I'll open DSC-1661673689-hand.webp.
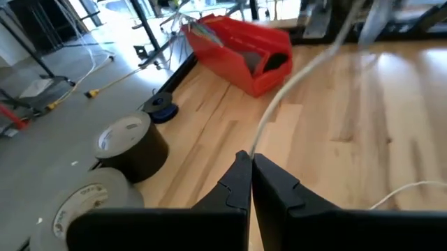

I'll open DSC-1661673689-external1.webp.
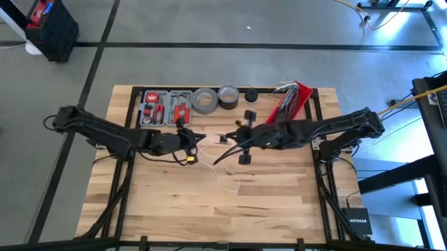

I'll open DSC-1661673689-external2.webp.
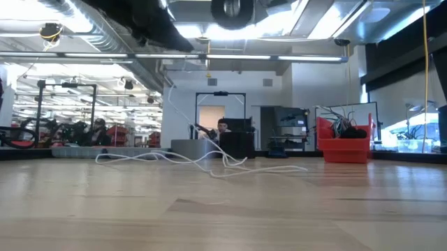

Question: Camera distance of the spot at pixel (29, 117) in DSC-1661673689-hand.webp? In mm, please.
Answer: 2440

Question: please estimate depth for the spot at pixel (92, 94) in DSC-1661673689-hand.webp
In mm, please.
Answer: 2466

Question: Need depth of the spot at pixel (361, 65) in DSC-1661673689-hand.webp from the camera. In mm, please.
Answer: 466

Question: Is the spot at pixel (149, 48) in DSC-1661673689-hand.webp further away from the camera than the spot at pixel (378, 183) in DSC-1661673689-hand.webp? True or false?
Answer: True

